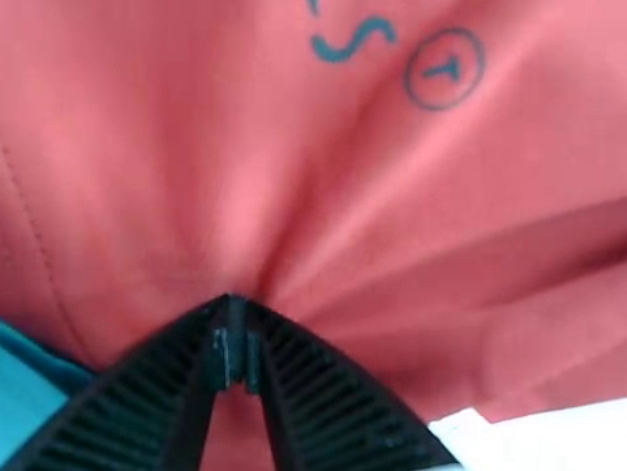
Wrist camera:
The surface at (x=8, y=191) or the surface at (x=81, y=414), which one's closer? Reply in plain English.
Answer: The surface at (x=81, y=414) is closer.
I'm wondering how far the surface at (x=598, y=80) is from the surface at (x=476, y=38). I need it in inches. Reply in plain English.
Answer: Just about 1.0 in.
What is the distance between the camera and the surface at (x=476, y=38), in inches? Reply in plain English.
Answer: The surface at (x=476, y=38) sits about 4.3 in away.
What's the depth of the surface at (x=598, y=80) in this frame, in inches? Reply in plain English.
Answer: Maybe 4.6 in.
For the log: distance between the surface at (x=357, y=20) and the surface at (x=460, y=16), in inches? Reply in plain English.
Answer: About 0.7 in apart.
